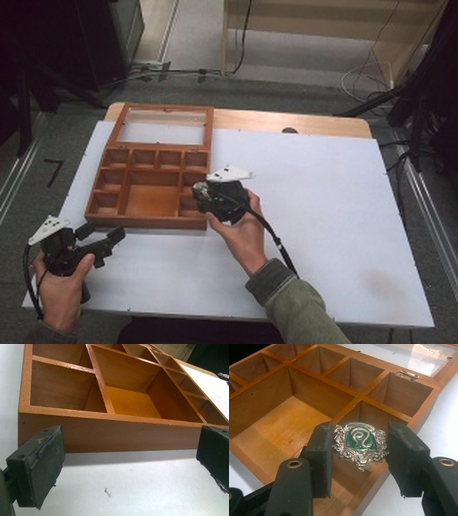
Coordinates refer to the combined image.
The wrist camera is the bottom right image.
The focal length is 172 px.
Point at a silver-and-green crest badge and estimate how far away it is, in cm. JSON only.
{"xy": [360, 446], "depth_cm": 9.0}
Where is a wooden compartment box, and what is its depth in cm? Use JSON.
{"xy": [279, 427], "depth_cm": 23.5}
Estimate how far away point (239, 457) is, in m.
0.152
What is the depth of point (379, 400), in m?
0.232
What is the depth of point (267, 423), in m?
0.240
